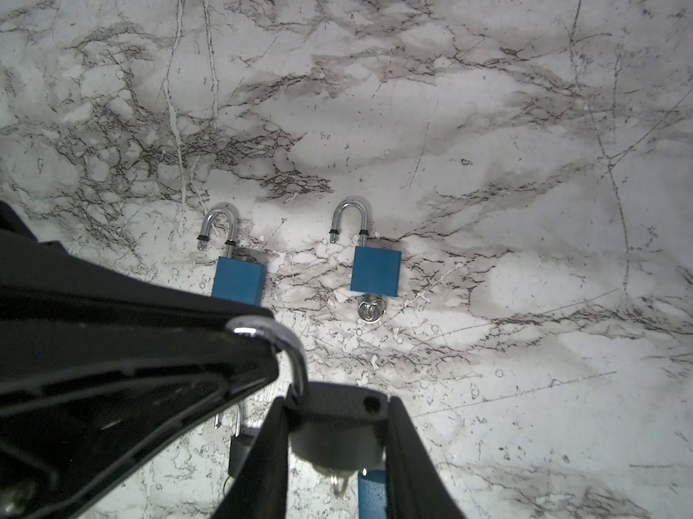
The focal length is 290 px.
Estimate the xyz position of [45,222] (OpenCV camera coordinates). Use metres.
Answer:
(-0.329, -0.039, 0.311)

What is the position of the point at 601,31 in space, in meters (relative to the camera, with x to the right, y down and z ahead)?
(0.197, -0.166, 0.221)

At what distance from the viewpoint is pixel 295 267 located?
0.835 ft

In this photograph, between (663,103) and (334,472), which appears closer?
(334,472)

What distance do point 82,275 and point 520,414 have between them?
26.0 centimetres

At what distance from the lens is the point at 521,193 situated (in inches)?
8.84

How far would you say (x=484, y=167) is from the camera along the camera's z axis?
0.757 feet

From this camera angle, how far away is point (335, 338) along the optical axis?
0.800 ft

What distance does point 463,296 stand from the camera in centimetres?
22.8

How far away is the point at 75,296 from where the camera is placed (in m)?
0.069

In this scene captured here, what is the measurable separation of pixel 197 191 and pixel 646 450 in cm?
39.7

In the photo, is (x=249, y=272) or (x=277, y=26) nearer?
(x=249, y=272)

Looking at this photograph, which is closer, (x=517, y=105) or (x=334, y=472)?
(x=334, y=472)

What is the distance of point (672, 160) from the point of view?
0.208 m

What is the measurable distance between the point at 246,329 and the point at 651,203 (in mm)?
283

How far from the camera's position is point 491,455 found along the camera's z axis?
21.7cm

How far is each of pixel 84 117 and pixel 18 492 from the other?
14.79 inches

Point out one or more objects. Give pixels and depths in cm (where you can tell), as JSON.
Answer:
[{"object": "silver shackle", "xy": [296, 355], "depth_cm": 8.4}, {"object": "silver key ring", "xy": [340, 483]}, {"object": "grey padlock", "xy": [335, 419], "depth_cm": 8.6}]
